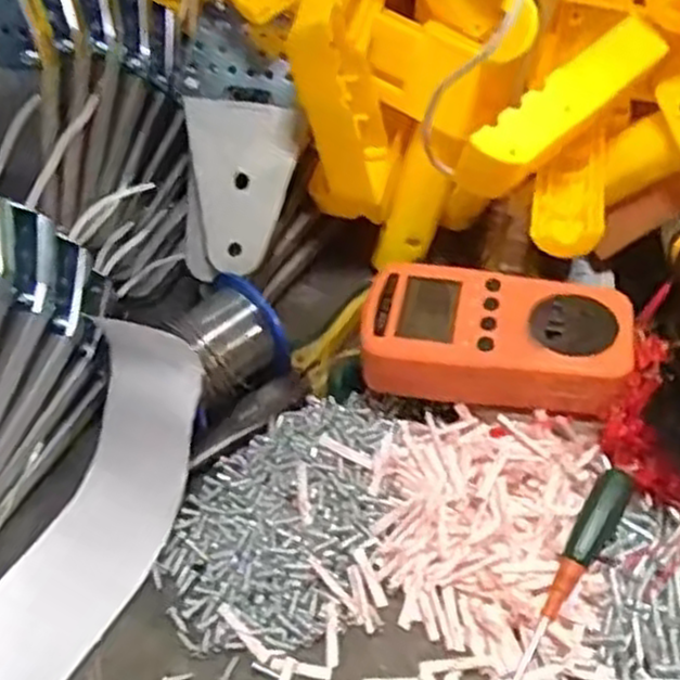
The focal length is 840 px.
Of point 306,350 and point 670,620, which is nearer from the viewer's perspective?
point 670,620

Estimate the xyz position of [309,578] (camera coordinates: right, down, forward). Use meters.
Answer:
(-0.014, 0.107, 0.374)

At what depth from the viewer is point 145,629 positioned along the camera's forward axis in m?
0.37

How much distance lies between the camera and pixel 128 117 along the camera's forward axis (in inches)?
17.42

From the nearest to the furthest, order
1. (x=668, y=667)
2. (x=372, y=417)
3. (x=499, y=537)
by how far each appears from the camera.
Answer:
1. (x=668, y=667)
2. (x=499, y=537)
3. (x=372, y=417)

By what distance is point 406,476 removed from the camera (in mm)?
392

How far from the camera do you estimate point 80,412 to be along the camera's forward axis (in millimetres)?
432

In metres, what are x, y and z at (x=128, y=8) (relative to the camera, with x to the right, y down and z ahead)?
(-0.104, -0.164, 0.420)

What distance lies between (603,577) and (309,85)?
0.26 meters

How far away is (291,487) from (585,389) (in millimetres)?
146

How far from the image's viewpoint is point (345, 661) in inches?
14.18

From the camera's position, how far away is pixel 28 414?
1.302 feet

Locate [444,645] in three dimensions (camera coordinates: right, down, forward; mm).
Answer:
(45, 133, 361)

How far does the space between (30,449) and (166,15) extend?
237 mm

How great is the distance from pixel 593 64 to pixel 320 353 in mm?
198

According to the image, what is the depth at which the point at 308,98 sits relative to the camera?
0.41 metres

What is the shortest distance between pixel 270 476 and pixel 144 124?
203 mm

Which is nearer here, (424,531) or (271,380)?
(424,531)

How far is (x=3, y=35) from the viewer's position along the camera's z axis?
0.37 meters

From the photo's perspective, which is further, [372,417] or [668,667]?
[372,417]

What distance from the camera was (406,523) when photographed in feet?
1.26

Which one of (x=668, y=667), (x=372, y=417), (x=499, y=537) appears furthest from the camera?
(x=372, y=417)

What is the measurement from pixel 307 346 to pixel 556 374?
13.7cm
